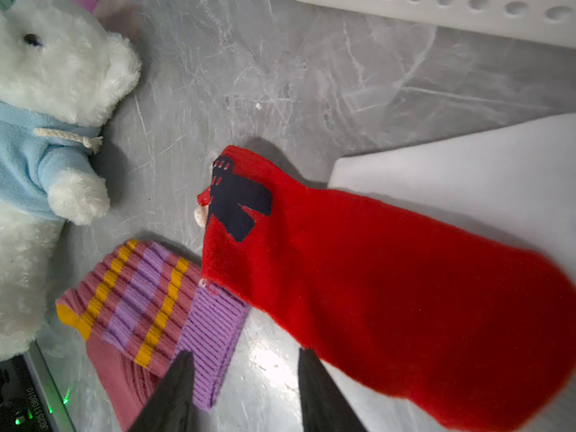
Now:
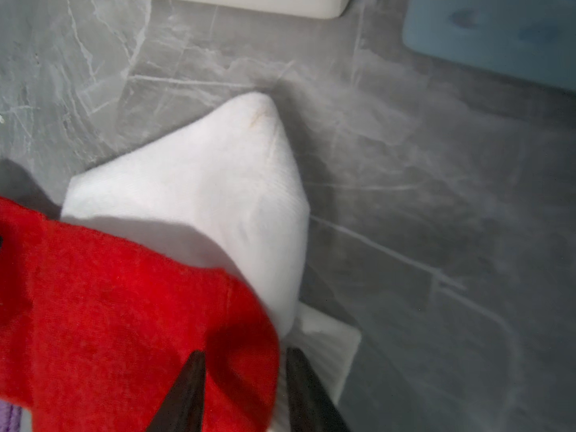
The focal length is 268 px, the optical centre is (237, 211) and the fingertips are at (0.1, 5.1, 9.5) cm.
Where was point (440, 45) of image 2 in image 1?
out of view
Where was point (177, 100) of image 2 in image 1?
[454, 112]
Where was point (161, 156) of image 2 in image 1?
[446, 154]
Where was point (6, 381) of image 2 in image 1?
[274, 300]
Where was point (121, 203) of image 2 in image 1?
[397, 186]
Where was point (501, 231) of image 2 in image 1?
out of view
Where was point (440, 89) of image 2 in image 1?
out of view
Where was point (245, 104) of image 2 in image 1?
out of view
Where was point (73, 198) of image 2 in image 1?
[343, 175]
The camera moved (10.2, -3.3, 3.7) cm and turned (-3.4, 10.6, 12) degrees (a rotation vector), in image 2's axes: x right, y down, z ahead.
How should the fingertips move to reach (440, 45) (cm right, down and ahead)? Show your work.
Match in image 1: out of view, so can't triangulate
Depth by eye ≈ 8.0 cm
Right of the camera ≈ 6.1 cm
Down from the camera ≈ -4.6 cm
From the fingertips = (right, down, depth) - fingertips = (6.1, -4.6, 8.0) - (0.1, 5.1, 9.5) = (6.0, -9.7, -1.5) cm
Between the fingers? no
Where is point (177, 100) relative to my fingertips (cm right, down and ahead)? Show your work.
Match in image 1: (454, 112)
Lens distortion: small
Without the rotation = (454, 112) rotated by (3.4, -10.6, -12) degrees = (363, 71)
Parallax in x = 363 - 177 = 186 px
Pixels from centre = 363 - 237 = 126 px
Depth = (focal length * move right - pixels from centre * move ahead) / parallax = (268 * 10.2 - 126 * 3.7) / 186 = (2733.6 - 466.2) / 186 = 2267.4 / 186 = 12.2 cm
Right of the camera ≈ -2.7 cm
Down from the camera ≈ -4.7 cm
From the fingertips = (right, down, depth) - fingertips = (-2.7, -4.7, 12.2) - (0.1, 5.1, 9.5) = (-2.8, -9.8, 2.7) cm
Between the fingers? no
